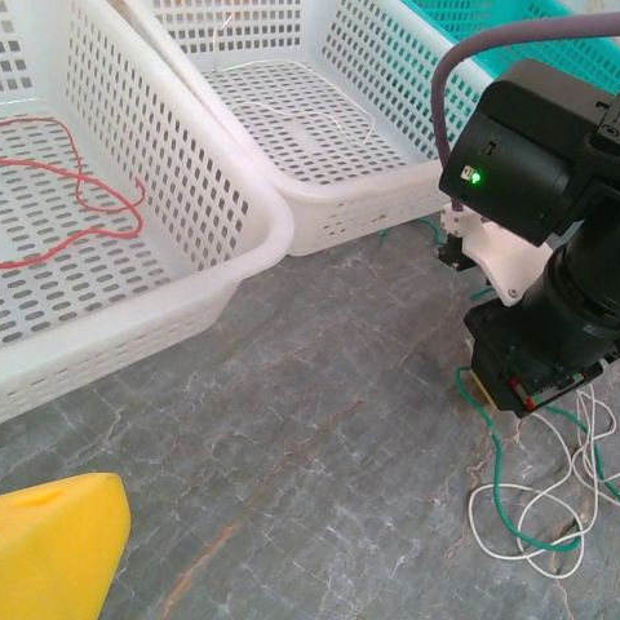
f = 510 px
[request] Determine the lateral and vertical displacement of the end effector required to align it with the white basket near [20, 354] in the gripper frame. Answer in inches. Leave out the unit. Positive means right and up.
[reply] (-5.6, -1.2)
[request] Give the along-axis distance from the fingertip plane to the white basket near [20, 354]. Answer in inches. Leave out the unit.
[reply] 4.0
